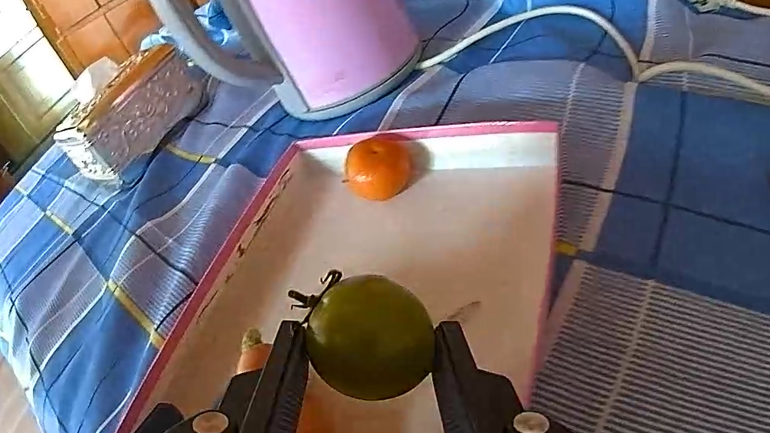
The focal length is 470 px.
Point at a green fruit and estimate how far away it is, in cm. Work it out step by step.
Pixel: (367, 331)
Edge pixels: (306, 337), (434, 337)
Span in pixels = 434 - 306 = 128 px
Real span ≈ 3.2 cm
Depth = focal length · real span / span in pixels = 470 · 3.2 / 128 = 11.8 cm
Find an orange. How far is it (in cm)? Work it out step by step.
Pixel: (379, 162)
Edge pixels: (345, 168), (411, 168)
Span in pixels = 411 - 345 = 66 px
Real span ≈ 4.1 cm
Depth = focal length · real span / span in pixels = 470 · 4.1 / 66 = 29.2 cm
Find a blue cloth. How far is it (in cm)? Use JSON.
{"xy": [707, 324], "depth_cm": 16.8}
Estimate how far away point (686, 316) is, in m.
0.176
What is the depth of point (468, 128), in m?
0.272
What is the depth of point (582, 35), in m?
0.354
